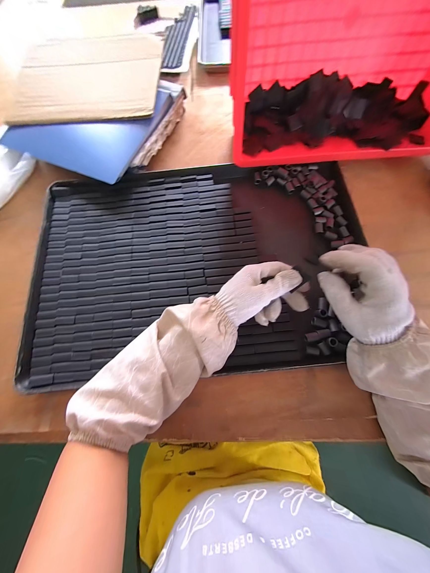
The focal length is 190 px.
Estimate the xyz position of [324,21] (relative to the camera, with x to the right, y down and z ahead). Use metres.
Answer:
(0.183, -0.444, 0.318)

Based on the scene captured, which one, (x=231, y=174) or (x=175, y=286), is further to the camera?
(x=231, y=174)

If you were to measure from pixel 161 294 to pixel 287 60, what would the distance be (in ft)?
1.617

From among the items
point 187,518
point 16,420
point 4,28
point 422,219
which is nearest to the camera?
point 187,518

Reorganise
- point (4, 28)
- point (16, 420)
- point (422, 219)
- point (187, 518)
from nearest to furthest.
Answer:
point (187, 518) < point (16, 420) < point (422, 219) < point (4, 28)

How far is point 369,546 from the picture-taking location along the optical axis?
16.7 cm

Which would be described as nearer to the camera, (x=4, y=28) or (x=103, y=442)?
(x=103, y=442)

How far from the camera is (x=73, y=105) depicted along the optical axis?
38.6 centimetres

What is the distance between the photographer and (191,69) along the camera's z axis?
501 millimetres

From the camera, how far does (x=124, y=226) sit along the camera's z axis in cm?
36.6

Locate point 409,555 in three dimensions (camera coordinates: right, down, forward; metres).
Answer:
(0.162, 0.225, 0.159)

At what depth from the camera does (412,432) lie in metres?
0.244

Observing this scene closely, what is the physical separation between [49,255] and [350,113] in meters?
0.653

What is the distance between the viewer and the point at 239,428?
29.7 cm

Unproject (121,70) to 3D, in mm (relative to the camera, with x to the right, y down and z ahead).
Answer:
(-191, -439, 387)

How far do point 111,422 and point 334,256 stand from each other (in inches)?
12.51

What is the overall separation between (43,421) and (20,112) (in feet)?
1.968

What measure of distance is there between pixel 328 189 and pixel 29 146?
1.982 ft

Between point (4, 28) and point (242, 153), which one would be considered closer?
point (242, 153)

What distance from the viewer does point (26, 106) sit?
0.396m

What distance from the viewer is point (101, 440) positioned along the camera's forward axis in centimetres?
21.5

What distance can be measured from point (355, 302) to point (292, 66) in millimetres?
459

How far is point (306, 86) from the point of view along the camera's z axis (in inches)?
14.78
